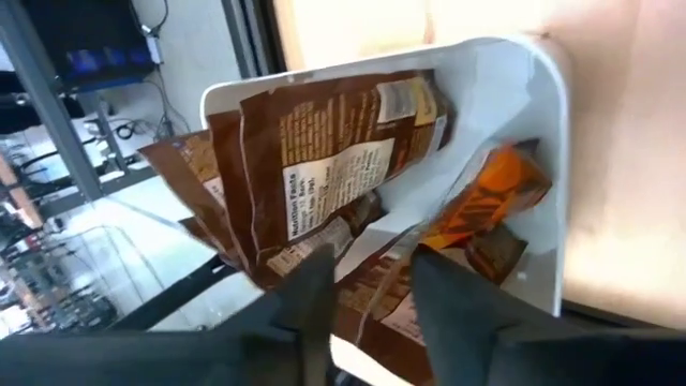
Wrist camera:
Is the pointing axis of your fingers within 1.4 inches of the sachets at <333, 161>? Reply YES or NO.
YES
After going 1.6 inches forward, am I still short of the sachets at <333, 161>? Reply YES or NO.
YES
